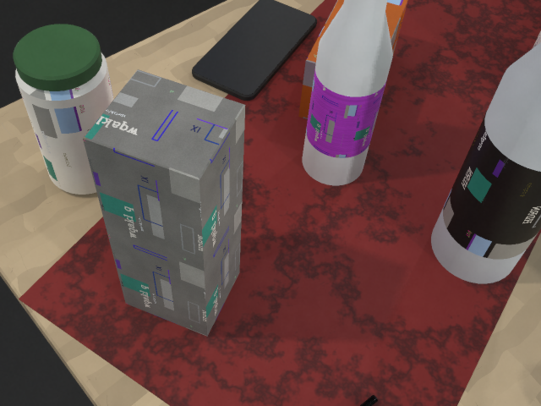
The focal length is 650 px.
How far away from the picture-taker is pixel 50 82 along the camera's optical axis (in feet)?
1.569

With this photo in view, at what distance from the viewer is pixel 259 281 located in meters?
0.546

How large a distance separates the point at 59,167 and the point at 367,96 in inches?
10.48

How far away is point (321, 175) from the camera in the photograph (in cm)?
60.5

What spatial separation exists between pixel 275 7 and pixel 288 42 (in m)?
0.064

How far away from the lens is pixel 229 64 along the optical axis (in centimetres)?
69.2

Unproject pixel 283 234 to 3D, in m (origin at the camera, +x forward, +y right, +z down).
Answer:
(0.575, 0.012, 0.028)

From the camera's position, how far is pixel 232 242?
0.482 meters

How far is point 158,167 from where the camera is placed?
1.180ft

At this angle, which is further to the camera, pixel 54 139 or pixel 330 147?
pixel 330 147

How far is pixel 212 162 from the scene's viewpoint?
1.203ft

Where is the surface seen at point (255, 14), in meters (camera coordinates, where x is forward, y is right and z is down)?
(0.745, -0.017, -0.216)

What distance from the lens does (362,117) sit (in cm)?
54.1

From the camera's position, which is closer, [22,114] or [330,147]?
[330,147]

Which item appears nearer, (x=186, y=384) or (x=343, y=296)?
(x=186, y=384)

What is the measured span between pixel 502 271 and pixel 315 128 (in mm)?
200

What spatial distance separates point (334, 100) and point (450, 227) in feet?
0.465
